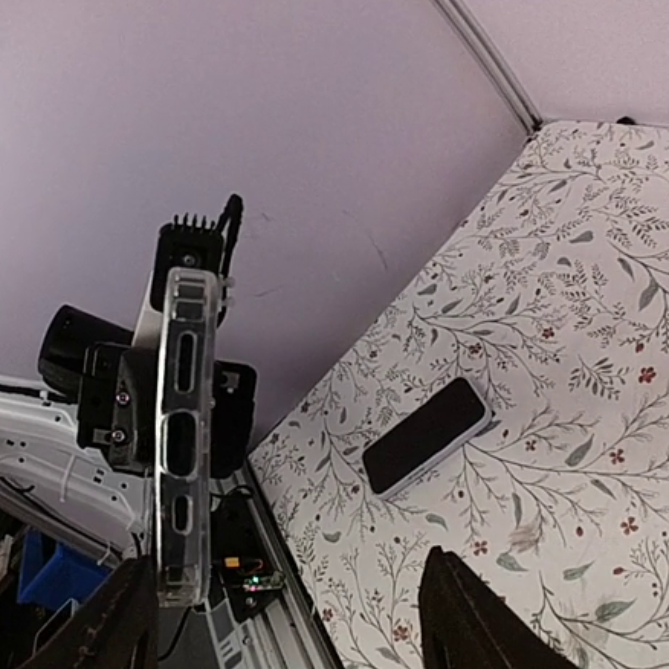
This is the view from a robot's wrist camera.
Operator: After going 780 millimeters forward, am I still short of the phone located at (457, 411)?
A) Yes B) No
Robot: B)
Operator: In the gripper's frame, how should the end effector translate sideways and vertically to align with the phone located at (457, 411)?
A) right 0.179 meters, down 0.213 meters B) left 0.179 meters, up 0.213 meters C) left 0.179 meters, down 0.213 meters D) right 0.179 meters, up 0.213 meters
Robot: A)
